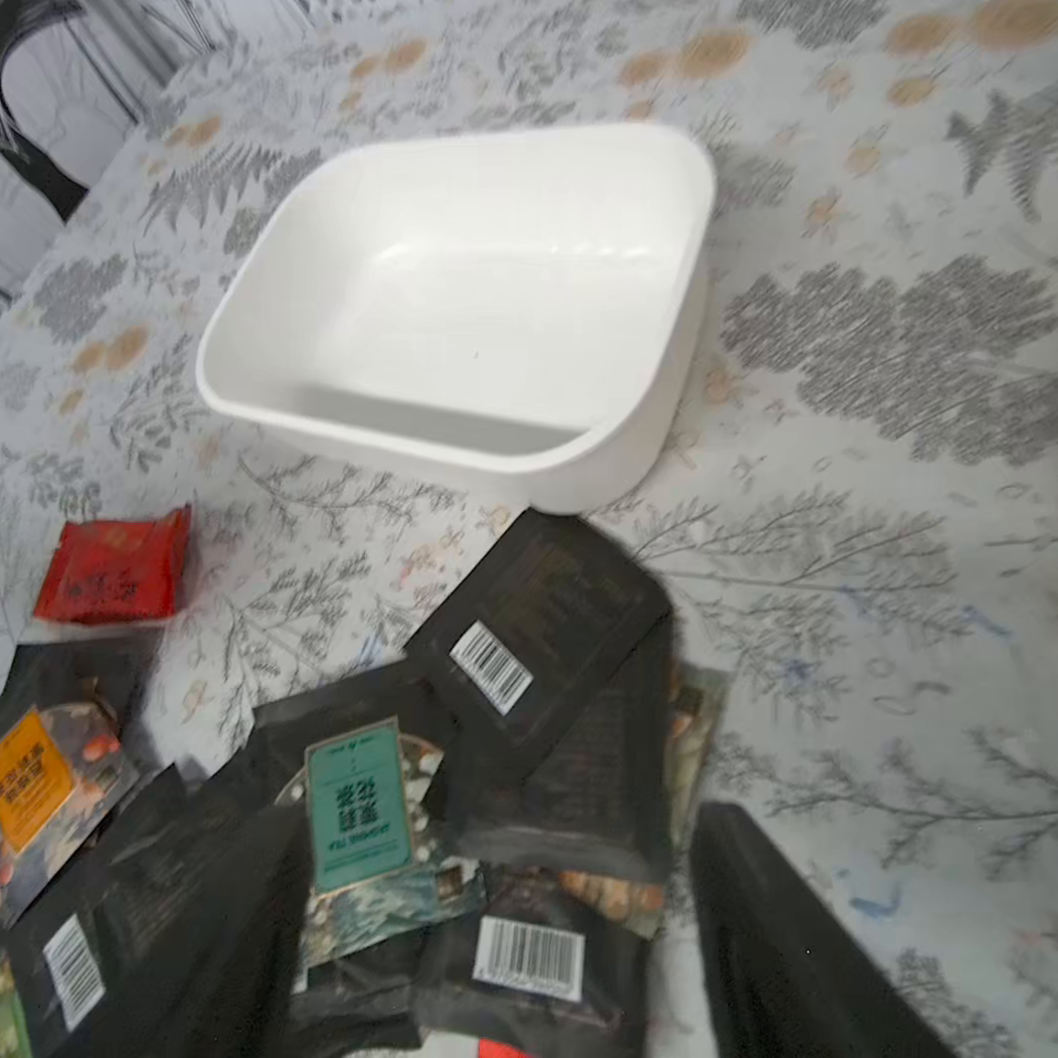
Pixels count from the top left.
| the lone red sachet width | 5.8 centimetres |
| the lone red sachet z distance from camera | 36.3 centimetres |
